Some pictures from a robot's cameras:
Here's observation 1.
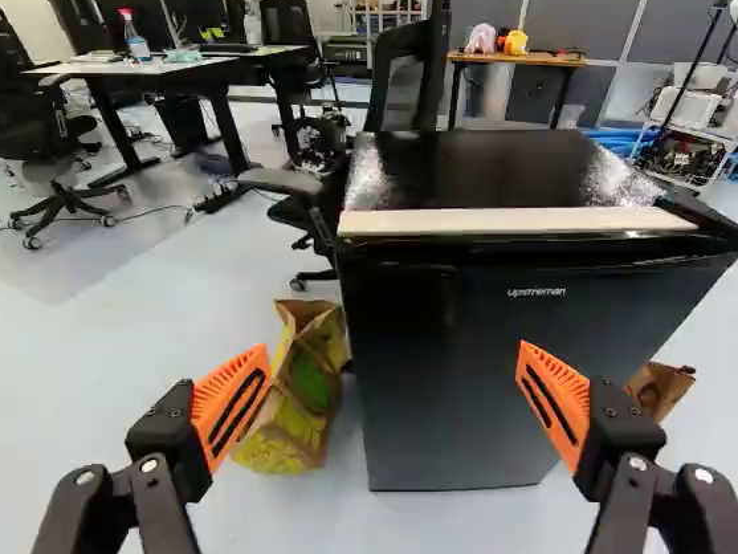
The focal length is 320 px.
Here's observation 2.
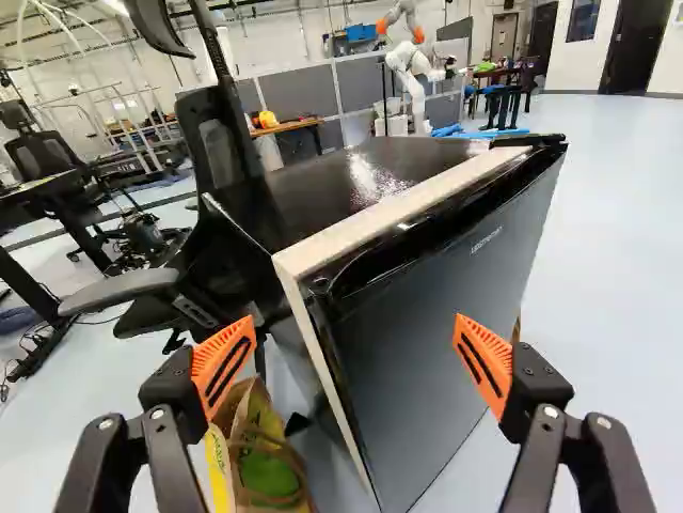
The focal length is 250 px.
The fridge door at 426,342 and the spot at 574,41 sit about 28.6 ft from each other.
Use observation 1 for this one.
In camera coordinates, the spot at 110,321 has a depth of 4.6 ft.
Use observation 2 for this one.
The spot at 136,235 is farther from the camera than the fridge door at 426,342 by 4.9 ft.
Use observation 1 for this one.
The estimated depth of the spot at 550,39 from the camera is 7.9 ft.
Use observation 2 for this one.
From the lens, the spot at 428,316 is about 1.0 ft away.
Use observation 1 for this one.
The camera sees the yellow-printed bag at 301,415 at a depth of 2.9 ft.
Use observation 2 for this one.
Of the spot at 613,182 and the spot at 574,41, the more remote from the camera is the spot at 574,41.
